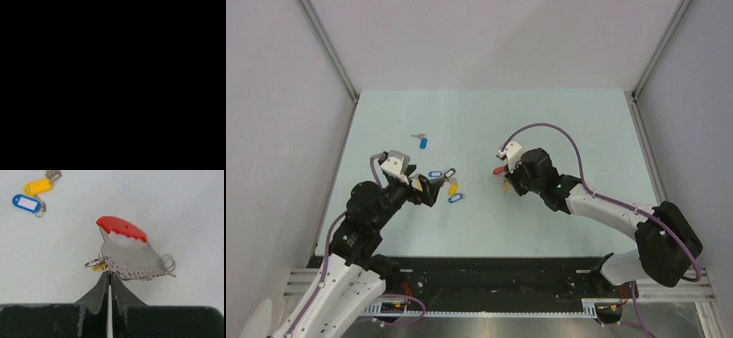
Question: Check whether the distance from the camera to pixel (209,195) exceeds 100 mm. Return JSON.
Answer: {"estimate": true}

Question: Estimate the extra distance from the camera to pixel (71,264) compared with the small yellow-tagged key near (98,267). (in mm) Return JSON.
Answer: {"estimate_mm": 105}

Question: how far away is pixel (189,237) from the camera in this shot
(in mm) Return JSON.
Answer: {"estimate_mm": 284}

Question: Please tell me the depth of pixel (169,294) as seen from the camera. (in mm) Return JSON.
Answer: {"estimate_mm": 269}

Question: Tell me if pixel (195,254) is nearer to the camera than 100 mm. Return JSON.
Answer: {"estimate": false}

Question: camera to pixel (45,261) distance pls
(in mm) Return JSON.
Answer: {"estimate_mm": 262}

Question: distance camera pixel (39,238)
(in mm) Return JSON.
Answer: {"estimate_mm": 267}

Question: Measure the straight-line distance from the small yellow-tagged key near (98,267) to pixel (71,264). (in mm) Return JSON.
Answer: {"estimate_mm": 117}

